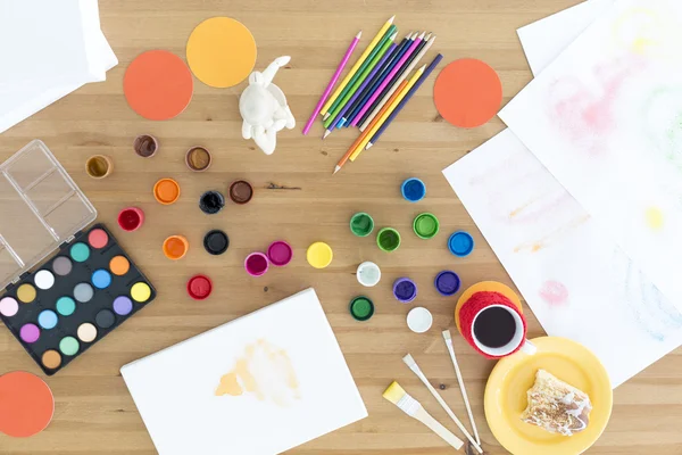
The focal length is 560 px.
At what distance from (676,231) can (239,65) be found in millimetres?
824

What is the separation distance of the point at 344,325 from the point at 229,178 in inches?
13.3

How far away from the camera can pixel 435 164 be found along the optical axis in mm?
1006

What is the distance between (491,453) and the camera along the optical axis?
1050mm

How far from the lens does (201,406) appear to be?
1022 millimetres

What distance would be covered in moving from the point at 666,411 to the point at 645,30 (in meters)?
0.69

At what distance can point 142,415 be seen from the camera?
39.9 inches

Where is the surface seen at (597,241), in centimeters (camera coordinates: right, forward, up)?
(46, 101, -3)

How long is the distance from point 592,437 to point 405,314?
0.41m

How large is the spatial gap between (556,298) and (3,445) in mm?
1039

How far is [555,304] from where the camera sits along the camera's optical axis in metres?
1.02

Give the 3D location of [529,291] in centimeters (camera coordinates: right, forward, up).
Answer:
(34, 102, -12)

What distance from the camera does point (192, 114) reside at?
989mm

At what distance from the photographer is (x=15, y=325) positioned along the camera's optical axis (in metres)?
0.99

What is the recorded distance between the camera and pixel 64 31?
2.92ft

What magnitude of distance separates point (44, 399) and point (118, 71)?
0.60 metres

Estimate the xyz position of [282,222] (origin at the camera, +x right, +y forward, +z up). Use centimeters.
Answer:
(-10, 101, 1)

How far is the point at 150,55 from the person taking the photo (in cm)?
98
